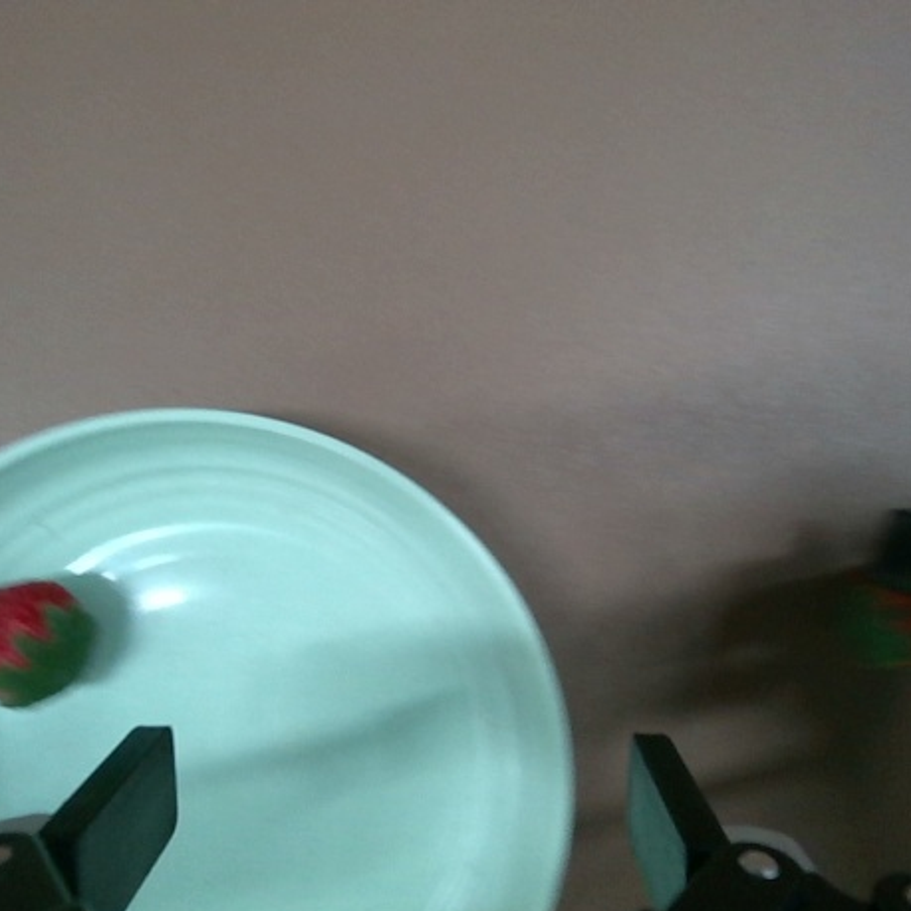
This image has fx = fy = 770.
Operator: How far does the arm still need to advance before the fingertips are even with the plate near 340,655?
Robot: 56 mm
Operator: How far does the arm still need to advance before the fingertips are even with the small red strawberry near 28,636?
Robot: 25 mm
Operator: Tell me whether the small red strawberry near 28,636 is above or below the gripper axis in the wrist view, and how far.
Robot: Up by 23 mm
Operator: Does the plate lie on the left-hand or right-hand side of the gripper?
Robot: Left
Operator: In the wrist cam view, is the plate up or down from where the gripper points, and by how much?
Robot: Up by 9 mm
Operator: Where is the small red strawberry near 28,636 left-right relative to the gripper fingers, and how far?
Robot: Left by 93 mm
